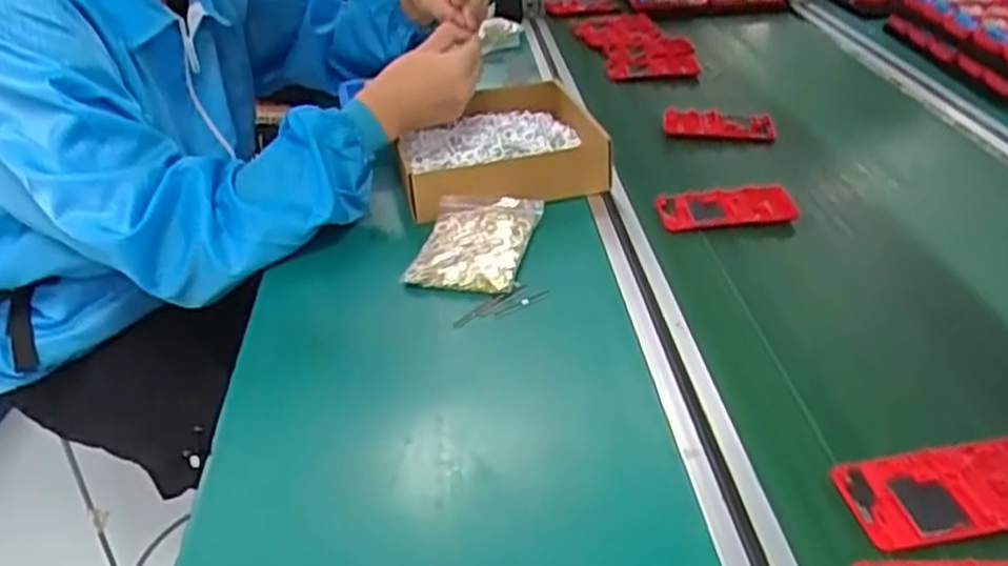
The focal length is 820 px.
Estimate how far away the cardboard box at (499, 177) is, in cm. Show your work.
Edges: (399, 166), (606, 131)
Actual span ≈ 21.8 cm
Apparent span = √((606 - 399)² + (166 - 131)²) = 210 px
Distance = focal length · actual span / apparent span = 820 · 21.8 / 210 = 85.1 cm
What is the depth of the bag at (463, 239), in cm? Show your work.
Edges: (402, 282), (544, 203)
Actual span ≈ 14.4 cm
Apparent span = √((544 - 402)² + (282 - 203)²) = 162 px
Distance = focal length · actual span / apparent span = 820 · 14.4 / 162 = 72.9 cm
